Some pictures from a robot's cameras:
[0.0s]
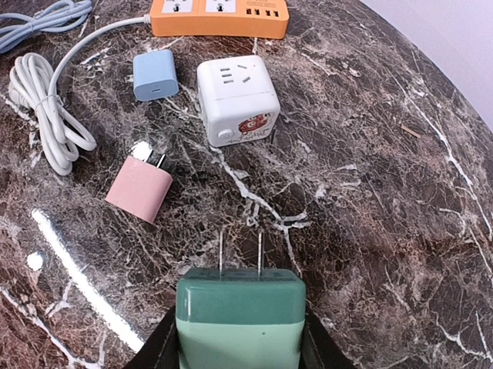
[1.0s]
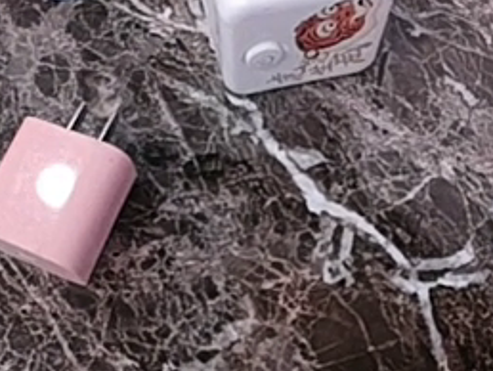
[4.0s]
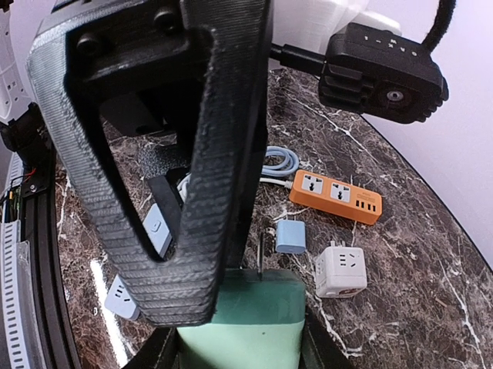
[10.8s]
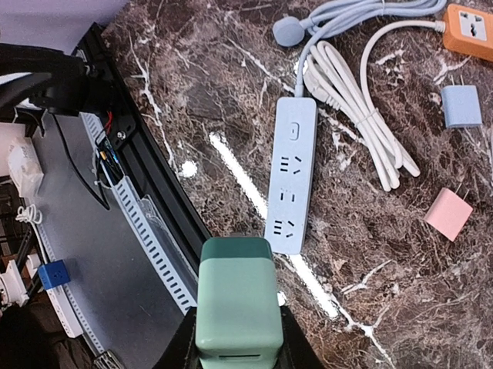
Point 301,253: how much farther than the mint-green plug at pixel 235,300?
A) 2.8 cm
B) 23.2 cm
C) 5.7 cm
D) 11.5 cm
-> B
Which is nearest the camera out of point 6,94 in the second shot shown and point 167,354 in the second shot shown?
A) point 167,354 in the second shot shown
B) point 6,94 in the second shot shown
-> A
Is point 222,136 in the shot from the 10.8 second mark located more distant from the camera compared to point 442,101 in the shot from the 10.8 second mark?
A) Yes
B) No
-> A
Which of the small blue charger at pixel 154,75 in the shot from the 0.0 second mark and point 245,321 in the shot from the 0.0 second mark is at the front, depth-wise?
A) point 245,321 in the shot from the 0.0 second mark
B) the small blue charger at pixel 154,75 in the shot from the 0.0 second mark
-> A
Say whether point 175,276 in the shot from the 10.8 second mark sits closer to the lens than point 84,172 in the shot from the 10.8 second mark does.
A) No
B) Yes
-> B
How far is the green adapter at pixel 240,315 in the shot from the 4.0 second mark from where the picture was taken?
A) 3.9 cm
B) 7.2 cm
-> B
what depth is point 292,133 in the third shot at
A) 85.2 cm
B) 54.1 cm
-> B
